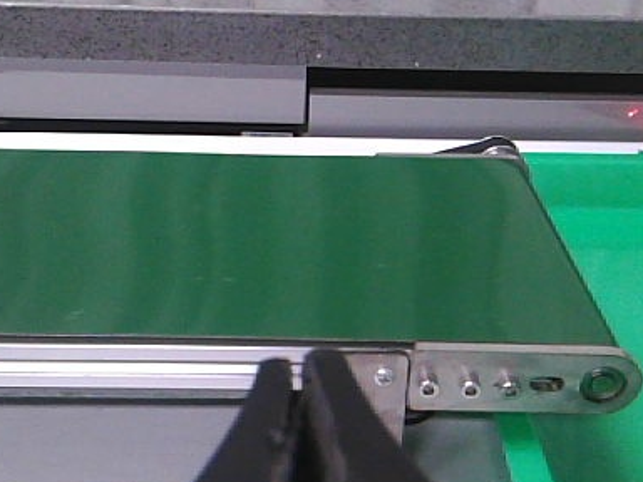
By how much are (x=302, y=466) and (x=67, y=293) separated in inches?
9.53

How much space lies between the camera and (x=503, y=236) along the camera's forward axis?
0.360 m

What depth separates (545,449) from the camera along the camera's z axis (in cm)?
34.8

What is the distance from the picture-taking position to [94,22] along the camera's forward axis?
1.788 feet

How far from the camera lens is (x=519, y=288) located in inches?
12.86

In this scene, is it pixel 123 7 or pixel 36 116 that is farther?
pixel 36 116

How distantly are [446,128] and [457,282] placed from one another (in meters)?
0.305

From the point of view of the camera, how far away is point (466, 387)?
295 millimetres

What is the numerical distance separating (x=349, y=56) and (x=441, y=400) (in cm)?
32.2

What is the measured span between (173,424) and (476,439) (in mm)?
128

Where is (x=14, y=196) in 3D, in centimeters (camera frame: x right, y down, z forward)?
(-14.1, -2.0, 37.3)

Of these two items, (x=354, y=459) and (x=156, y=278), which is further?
(x=156, y=278)

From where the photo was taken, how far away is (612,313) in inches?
16.99

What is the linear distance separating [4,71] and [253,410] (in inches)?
21.39

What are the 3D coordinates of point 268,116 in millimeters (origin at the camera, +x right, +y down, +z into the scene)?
(-39, -92, 604)

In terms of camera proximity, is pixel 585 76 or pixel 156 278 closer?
pixel 156 278

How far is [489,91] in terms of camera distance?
1.980ft

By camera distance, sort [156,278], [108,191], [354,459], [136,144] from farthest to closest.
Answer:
1. [136,144]
2. [108,191]
3. [156,278]
4. [354,459]

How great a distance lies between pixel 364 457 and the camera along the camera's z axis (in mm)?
86

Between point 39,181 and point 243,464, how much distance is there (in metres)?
0.330

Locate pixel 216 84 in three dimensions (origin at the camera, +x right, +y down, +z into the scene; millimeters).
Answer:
(-75, -113, 586)

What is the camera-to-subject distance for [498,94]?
602mm

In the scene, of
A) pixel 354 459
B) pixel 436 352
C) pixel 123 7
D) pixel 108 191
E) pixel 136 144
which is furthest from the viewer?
pixel 136 144
